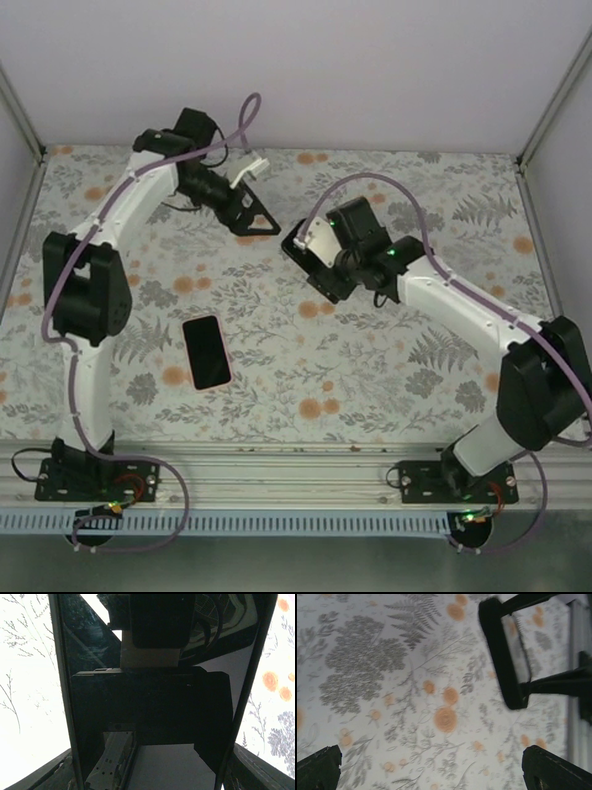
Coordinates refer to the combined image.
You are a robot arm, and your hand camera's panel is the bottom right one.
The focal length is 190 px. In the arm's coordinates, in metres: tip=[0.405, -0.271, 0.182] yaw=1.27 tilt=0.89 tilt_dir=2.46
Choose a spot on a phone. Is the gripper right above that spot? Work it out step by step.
Phone: pixel (507, 670)
Going straight down, the gripper lands at: (375, 760)
Gap right in the image: about 0.044 m
Gap up in the image: about 0.049 m
Image right, in the arm's axes = (cos(yaw), sin(yaw)) = (cos(1.27), sin(1.27)) = (0.296, 0.955)
Image up, in the arm's axes = (-sin(yaw), cos(yaw)) = (-0.955, 0.296)
Move = gap right * image right + gap up * image up = 0.044 * (0.296, 0.955) + 0.049 * (-0.955, 0.296) = (-0.034, 0.057) m
New position = tip + move = (0.405, -0.271) + (-0.034, 0.057) = (0.371, -0.214) m
Distance to move = sqrt((-0.034)^2 + 0.057^2) = 0.066 m
Lined up (within 0.02 m)? 0.066 >= 0.02, so no
